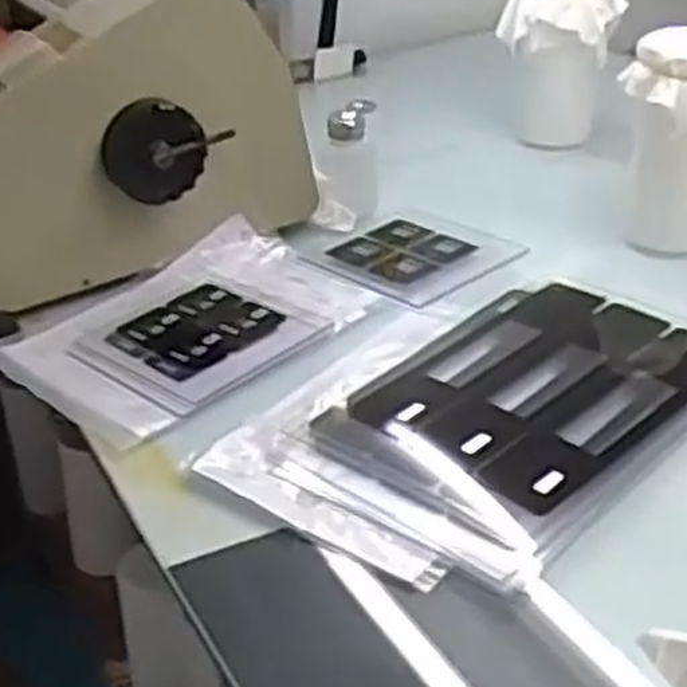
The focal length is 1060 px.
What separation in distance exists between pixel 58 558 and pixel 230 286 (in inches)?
40.62

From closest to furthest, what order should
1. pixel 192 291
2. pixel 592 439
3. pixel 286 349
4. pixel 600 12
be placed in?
pixel 592 439 → pixel 286 349 → pixel 192 291 → pixel 600 12

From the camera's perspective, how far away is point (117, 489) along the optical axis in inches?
31.44

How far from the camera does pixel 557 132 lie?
1417 millimetres

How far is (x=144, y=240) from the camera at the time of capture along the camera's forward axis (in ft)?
3.548

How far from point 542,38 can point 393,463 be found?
76.8 cm

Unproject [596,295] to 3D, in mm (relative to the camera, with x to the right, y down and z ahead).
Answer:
(234, -44, 990)

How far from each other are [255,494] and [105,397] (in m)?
0.200

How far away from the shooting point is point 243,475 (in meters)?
0.810

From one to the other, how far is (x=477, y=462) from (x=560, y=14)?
0.749m

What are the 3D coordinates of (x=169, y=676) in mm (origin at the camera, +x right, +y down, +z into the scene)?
(-237, 454, 1431)

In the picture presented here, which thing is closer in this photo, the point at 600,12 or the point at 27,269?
the point at 27,269

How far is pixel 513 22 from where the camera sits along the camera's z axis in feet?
4.496

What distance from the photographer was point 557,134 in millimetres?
1418

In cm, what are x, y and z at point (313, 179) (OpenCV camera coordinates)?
(-3.4, -18.3, 118.2)

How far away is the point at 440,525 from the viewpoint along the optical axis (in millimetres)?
749

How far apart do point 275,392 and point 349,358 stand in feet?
0.273

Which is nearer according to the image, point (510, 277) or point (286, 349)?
point (286, 349)

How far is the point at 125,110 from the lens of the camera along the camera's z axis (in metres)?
0.999

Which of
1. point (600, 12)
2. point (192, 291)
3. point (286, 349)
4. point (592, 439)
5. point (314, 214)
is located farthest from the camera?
point (600, 12)

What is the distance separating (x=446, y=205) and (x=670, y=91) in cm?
35.9

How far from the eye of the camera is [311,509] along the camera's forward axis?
0.767 metres

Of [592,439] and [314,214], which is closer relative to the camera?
[592,439]
